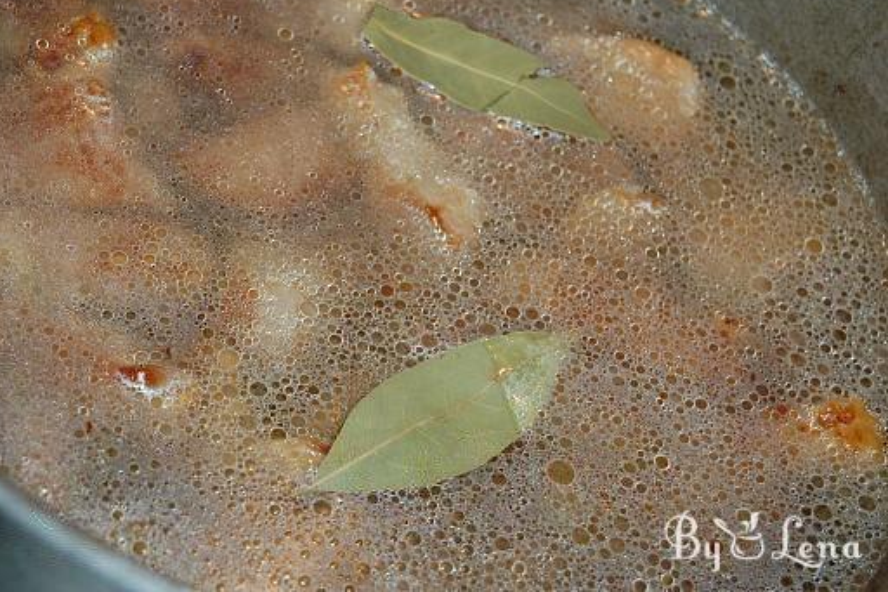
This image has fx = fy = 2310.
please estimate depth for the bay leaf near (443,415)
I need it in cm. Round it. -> Approximately 53 cm.
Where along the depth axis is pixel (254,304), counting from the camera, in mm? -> Roughly 542 mm.
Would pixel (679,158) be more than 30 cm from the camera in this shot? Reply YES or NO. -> YES
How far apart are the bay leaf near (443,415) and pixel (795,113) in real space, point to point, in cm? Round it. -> Around 16 cm, point to point.
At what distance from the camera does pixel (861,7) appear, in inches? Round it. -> Close to 24 in.
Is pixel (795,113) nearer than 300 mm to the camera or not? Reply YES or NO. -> NO
